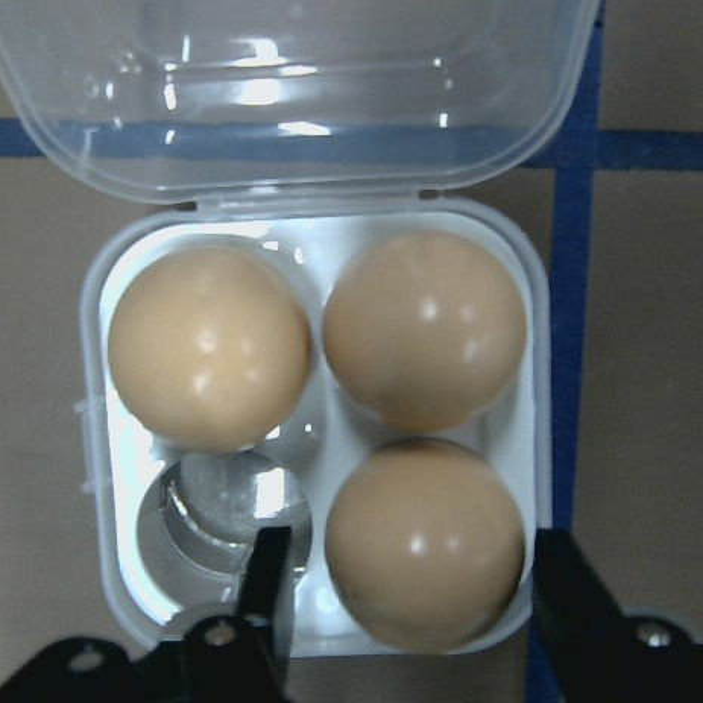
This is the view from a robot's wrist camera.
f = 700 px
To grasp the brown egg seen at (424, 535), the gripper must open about 40 mm.
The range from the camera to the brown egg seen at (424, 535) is 132 mm.
